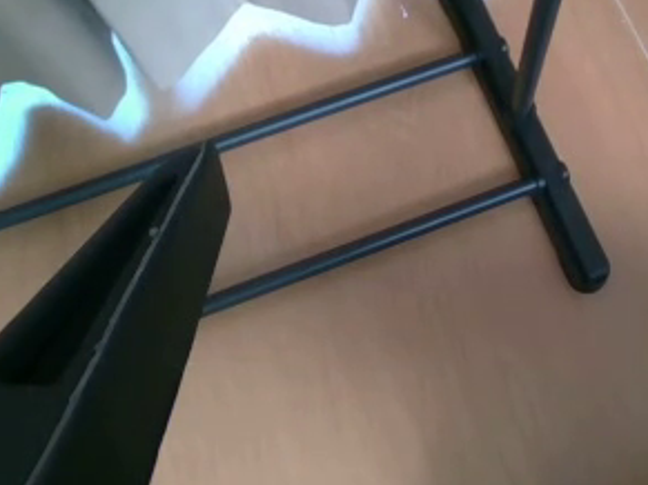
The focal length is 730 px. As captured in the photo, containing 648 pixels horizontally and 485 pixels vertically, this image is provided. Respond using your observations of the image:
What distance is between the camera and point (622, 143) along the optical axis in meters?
0.775

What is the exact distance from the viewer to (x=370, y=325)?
0.760 m

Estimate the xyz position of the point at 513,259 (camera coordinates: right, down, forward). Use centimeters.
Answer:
(20.1, 1.8, 75.7)

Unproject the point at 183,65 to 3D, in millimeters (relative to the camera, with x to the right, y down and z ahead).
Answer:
(-151, -197, 833)

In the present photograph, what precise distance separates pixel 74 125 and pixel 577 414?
631mm

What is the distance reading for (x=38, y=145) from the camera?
0.868 metres

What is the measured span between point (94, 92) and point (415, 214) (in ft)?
1.177

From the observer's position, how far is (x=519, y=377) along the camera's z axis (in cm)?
72.4

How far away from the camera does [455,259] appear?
0.766 meters

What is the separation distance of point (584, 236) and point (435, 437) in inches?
9.88

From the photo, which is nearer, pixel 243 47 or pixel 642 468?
pixel 642 468

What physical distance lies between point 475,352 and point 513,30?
0.385 metres

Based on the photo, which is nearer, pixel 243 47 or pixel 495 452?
pixel 495 452

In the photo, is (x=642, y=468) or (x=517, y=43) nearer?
(x=642, y=468)

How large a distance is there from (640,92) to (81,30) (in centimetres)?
59.3

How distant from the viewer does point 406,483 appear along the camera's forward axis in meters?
0.714

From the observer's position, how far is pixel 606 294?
2.403 feet

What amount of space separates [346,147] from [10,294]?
1.245ft

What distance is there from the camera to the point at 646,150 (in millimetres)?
769

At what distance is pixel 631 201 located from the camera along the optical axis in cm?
75.5

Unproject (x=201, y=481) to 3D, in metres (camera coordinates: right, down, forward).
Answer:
(-0.113, 0.228, 0.742)
